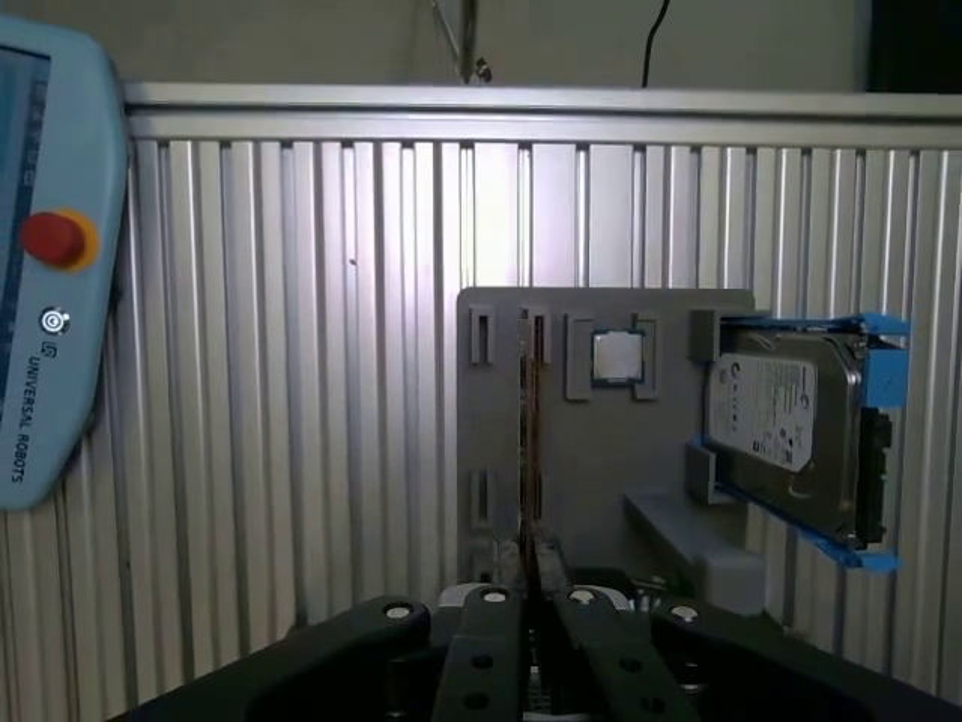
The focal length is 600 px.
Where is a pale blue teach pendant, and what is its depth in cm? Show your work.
Pixel: (38, 256)
Edge pixels: (63, 30), (63, 467)
Span in the image = 467 − 30 = 437 px
Real span ≈ 26.4 cm
Distance = focal length × real span ÷ span in the image = 600 × 26.4 ÷ 437 = 36.2 cm
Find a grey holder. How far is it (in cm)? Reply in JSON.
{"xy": [504, 453], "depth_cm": 40.5}
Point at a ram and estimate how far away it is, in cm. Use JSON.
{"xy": [529, 436], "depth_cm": 40.1}
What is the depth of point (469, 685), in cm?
8.0
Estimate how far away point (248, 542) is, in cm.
40.9
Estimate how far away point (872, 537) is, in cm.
27.0
